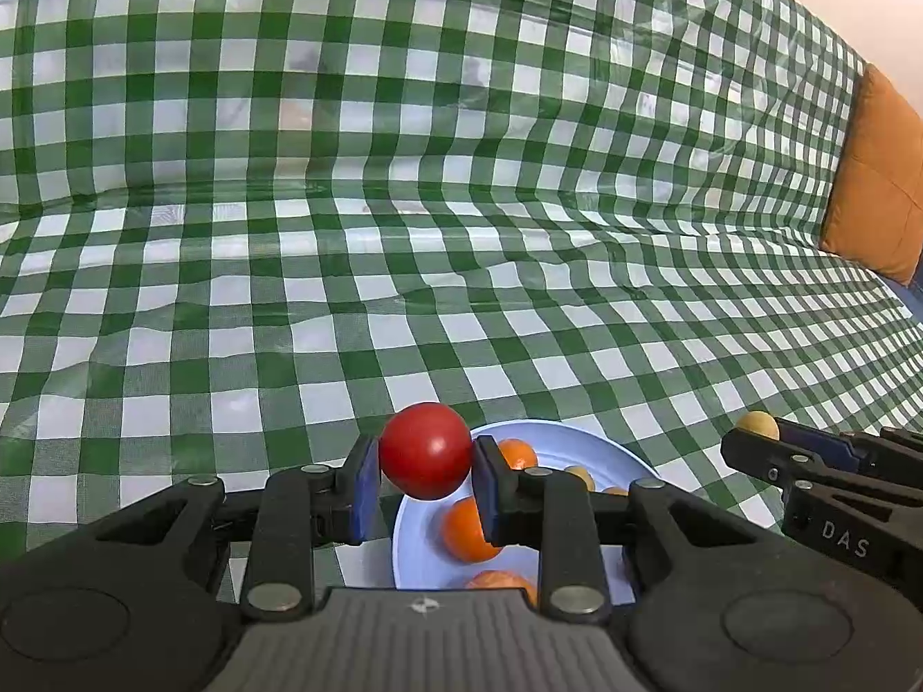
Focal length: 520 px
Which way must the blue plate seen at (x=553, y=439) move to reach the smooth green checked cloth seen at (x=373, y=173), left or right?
Left.
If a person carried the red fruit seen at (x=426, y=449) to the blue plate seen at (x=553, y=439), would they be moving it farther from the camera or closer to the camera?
Farther.
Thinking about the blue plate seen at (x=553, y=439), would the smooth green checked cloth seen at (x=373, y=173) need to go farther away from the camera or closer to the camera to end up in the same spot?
Closer.
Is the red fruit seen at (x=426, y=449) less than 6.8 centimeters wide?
Yes.
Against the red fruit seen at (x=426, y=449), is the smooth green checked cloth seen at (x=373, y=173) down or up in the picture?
Up.
